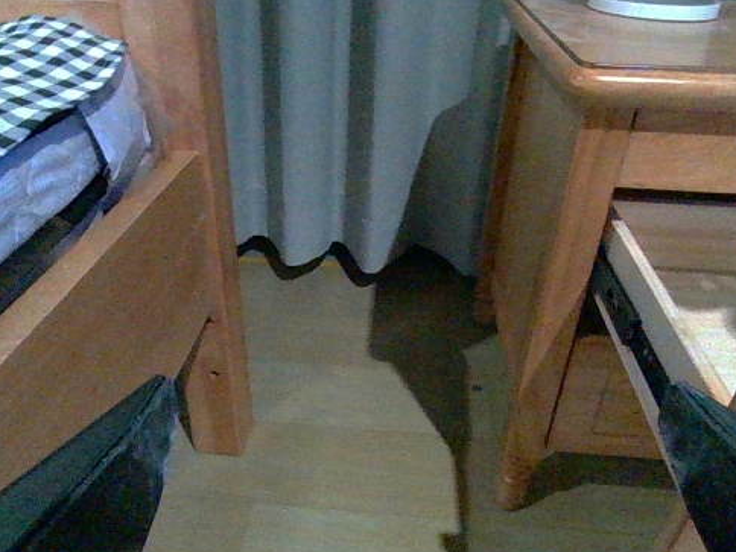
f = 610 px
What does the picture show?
It shows part of a bedroom, with a wooden bed frame on the left, wooden furniture with an open drawer on the right, and a curtain behind.
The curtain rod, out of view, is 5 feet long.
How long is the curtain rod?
The curtain rod is 5 feet long.
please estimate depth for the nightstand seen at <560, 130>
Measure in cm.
49.3 centimetres.
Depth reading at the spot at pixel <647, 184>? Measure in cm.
45.6 centimetres.
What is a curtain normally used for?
Blocking light and giving privacy
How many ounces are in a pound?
There are 16 ounces in a pound.
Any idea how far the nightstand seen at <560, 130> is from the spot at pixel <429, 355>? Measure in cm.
46.9 centimetres.
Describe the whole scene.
A wooden bed with a mattress and a checkered cloth stands on the left, and a wooden piece of furniture with an open drawer stands on the right. Between them is a light wood-look floor with a dark shadow, and a grey-blue curtain hangs at the back. Dark gripper fingers show at the lower corners.
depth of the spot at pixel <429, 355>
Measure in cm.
89.4 centimetres.
